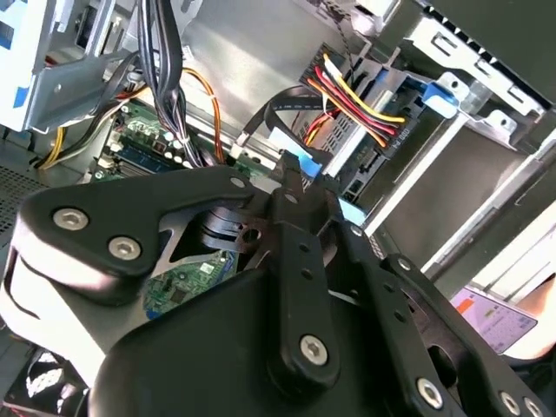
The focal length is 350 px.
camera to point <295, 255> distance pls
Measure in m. ~0.09 m
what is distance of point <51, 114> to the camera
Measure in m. ~0.18 m
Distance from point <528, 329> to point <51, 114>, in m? ~0.60 m
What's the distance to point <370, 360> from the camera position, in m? ~0.08 m
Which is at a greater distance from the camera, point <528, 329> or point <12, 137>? point <528, 329>
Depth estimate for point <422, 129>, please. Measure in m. ~0.18 m
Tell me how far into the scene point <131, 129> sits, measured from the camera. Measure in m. ~0.31 m
